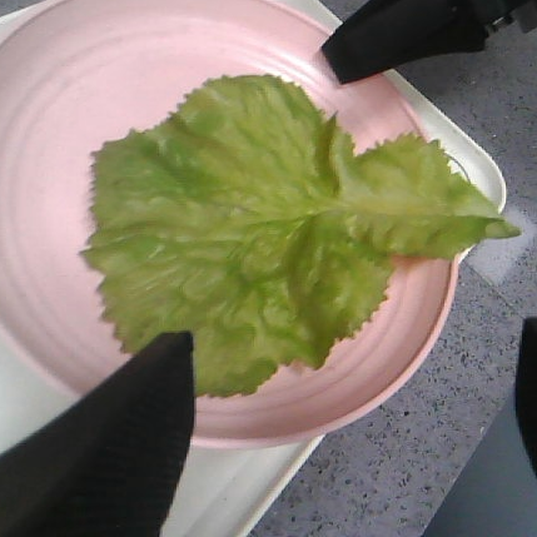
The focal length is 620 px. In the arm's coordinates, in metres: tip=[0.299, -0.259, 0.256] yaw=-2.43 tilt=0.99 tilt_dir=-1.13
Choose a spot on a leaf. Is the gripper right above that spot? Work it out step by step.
Leaf: at (248, 235)
Where the gripper would land: (185, 488)
Gap right in the image ≈ 0.003 m
Gap up in the image ≈ 0.090 m
Image right, in the arm's axes = (cos(yaw), sin(yaw)) = (cos(-2.43), sin(-2.43)) = (-0.757, -0.653)
Image up, in the arm's axes = (-sin(yaw), cos(yaw)) = (0.653, -0.757)
Move = gap right × image right + gap up × image up = 0.003 × (-0.757, -0.653) + 0.090 × (0.653, -0.757) = (0.056, -0.070) m
Target = tip + move = (0.299, -0.259) + (0.056, -0.070) = (0.355, -0.329) m
Length of the move = √(0.056² + (-0.070)²) = 0.090 m
Lined up (within 0.02 m)? 0.090 ≥ 0.02, so no
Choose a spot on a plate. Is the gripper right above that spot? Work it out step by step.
Plate: at (95, 66)
Where the gripper would land: (185, 488)
Gap right in the image ≈ -0.070 m
Gap up in the image ≈ 0.156 m
Image right, in the arm's axes = (cos(yaw), sin(yaw)) = (cos(-2.43), sin(-2.43)) = (-0.757, -0.653)
Image up, in the arm's axes = (-sin(yaw), cos(yaw)) = (0.653, -0.757)
Move = gap right × image right + gap up × image up = -0.070 × (-0.757, -0.653) + 0.156 × (0.653, -0.757) = (0.155, -0.072) m
Target = tip + move = (0.299, -0.259) + (0.155, -0.072) = (0.454, -0.331) m
Length of the move = √(0.155² + (-0.072)²) = 0.171 m
Lined up (within 0.02 m)? 0.171 ≥ 0.02, so no
